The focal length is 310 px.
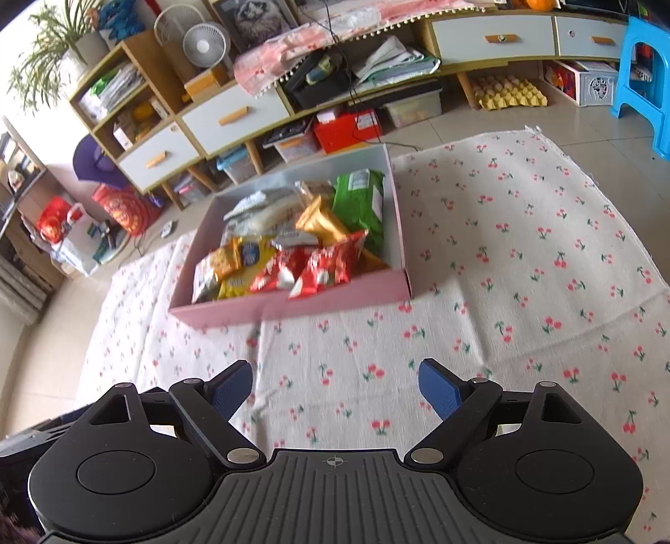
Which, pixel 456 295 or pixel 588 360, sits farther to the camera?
pixel 456 295

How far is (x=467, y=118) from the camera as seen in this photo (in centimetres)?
94.4

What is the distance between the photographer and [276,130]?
1.064 metres

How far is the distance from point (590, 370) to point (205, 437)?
0.243 meters

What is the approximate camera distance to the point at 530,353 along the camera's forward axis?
194 millimetres

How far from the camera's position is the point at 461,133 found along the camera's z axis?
0.903 metres

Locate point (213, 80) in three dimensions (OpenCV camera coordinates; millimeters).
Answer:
(-402, -646, 852)

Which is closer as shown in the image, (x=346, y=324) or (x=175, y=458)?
(x=175, y=458)

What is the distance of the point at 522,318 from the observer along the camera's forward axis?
212mm

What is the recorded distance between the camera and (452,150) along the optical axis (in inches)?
14.32

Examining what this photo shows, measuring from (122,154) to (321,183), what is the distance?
114.2 centimetres

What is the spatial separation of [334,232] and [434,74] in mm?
877

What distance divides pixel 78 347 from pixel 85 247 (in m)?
0.588

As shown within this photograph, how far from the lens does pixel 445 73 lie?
833mm

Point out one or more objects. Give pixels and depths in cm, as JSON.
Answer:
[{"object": "red packets", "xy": [310, 268], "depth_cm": 23.8}, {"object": "gold pouch", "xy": [323, 220], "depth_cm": 28.5}, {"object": "green packet", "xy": [360, 201], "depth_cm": 29.5}]

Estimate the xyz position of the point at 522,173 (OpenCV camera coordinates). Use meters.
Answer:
(0.209, -0.114, 0.295)

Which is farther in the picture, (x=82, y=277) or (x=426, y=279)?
(x=82, y=277)

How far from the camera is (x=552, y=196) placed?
0.260 metres
